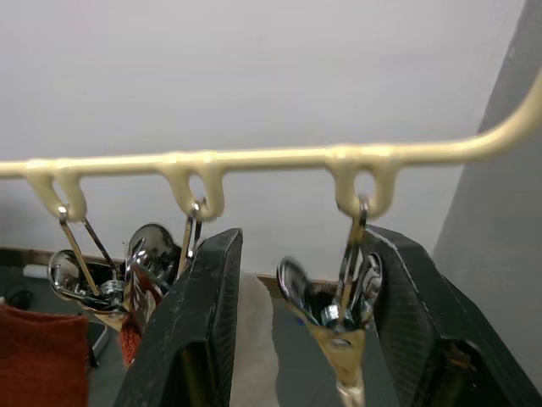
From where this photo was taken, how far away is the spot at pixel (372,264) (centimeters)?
8.5 centimeters
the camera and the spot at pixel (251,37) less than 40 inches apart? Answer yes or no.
yes
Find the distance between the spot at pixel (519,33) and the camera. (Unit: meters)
0.607 meters
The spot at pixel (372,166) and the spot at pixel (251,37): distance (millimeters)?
692 millimeters
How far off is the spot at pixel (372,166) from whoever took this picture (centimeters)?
9.0 centimeters
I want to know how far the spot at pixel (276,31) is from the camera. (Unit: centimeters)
67.8 centimeters
